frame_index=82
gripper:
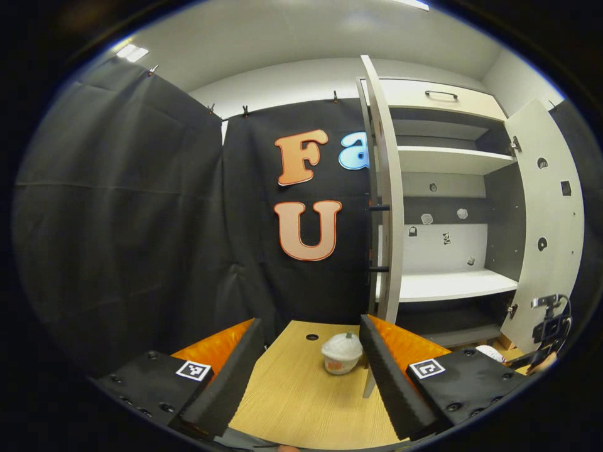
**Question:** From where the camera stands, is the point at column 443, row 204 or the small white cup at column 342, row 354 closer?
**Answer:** small white cup at column 342, row 354

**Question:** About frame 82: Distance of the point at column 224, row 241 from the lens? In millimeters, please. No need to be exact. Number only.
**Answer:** 982

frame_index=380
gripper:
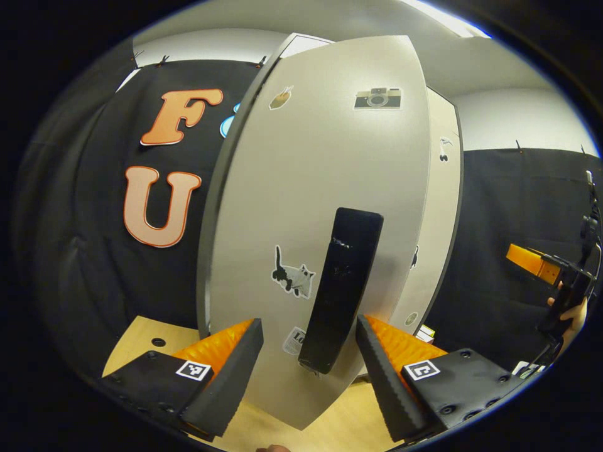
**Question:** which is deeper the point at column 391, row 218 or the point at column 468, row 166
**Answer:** point at column 468, row 166

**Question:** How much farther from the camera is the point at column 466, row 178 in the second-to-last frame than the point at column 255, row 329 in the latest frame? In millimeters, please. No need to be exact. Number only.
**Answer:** 459

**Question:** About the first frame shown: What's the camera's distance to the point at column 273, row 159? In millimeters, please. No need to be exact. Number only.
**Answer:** 977

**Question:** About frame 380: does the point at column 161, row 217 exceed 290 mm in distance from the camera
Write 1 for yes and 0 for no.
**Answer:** 1

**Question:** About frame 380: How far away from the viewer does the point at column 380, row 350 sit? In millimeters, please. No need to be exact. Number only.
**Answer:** 87

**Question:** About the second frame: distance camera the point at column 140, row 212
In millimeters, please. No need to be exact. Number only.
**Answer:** 550

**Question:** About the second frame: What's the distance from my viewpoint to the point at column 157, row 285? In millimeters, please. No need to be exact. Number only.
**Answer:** 594

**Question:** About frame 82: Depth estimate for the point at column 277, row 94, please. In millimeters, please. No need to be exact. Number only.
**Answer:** 1081

